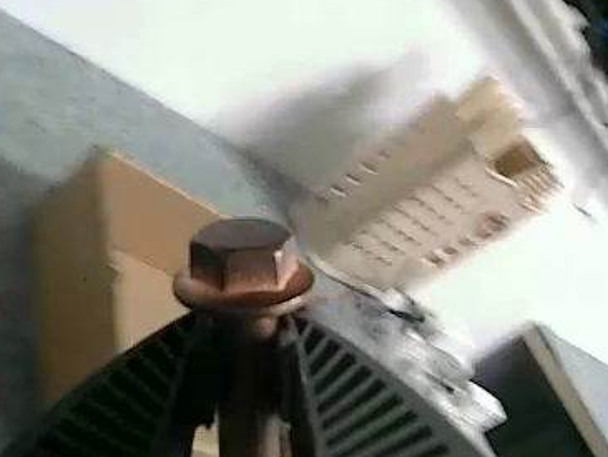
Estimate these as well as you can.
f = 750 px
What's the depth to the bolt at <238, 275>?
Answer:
About 10.9 cm
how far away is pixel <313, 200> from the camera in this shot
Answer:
About 63.1 cm
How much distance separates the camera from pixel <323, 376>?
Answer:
About 10.6 cm
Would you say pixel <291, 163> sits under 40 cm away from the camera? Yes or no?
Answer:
No
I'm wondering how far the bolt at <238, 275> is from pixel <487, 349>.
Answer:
About 119.5 cm
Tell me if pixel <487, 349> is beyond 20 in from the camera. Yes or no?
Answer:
Yes
